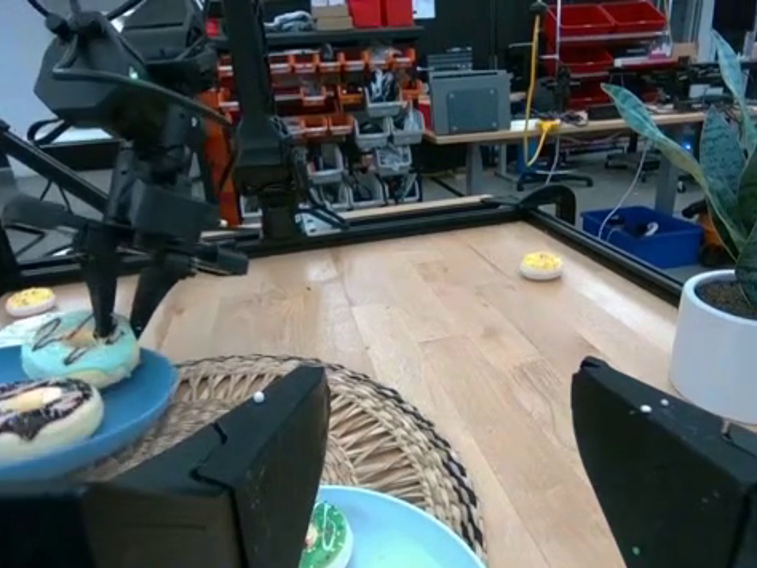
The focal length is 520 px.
The donut at (19, 420) is positioned to the gripper's left.
The plant pot at (751, 366) is positioned to the gripper's right.
The forward offset of the plant pot at (751, 366) from the gripper's fingertips along the tool axis is 20 cm.
To be level with the donut at (19, 420), the gripper must still advance 17 cm.
